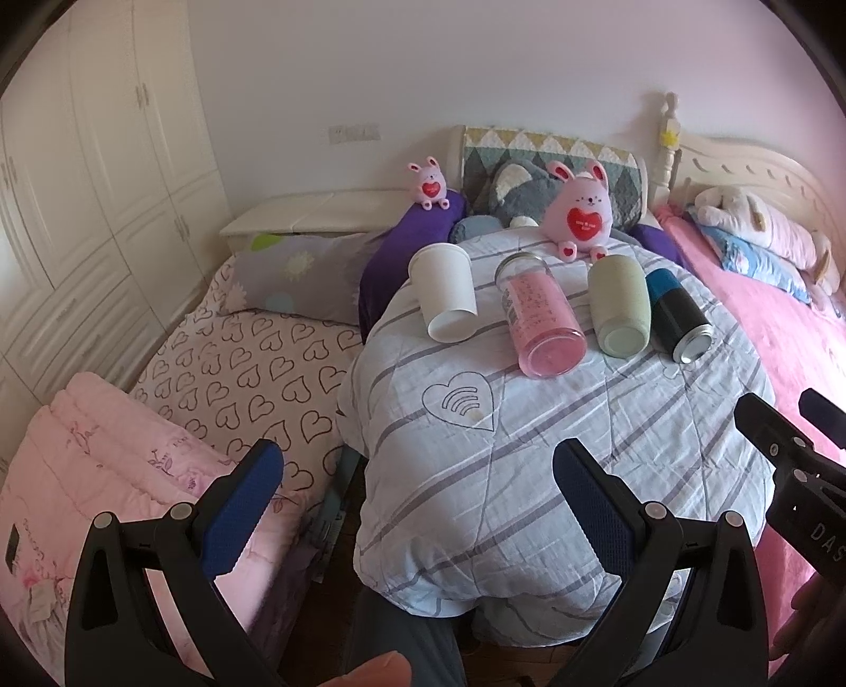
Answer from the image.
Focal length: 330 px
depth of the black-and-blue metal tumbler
28.5cm
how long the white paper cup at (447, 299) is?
11.1cm
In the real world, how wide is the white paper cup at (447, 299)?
6.1cm
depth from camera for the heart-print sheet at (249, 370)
92.4cm
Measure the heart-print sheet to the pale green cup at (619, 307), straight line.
97.5cm
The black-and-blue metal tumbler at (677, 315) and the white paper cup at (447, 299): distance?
27.3cm
